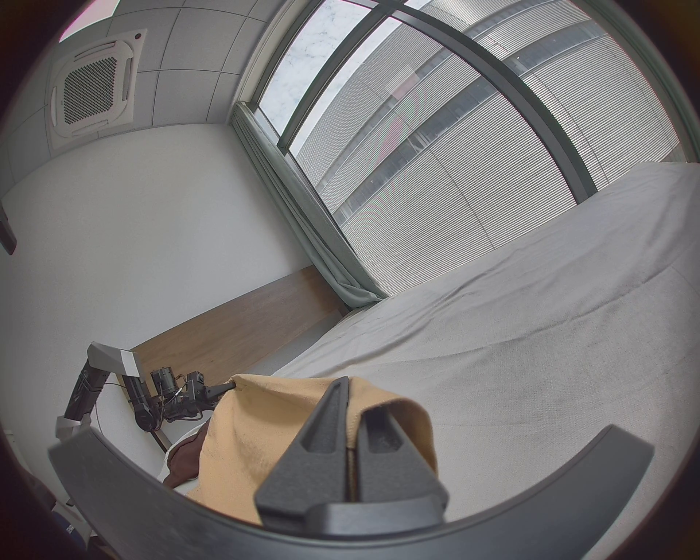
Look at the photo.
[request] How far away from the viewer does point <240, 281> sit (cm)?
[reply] 110.7 cm
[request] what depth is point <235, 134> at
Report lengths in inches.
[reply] 61.6 in
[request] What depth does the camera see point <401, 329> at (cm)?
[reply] 57.2 cm
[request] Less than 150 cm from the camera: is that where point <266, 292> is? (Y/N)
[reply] Y
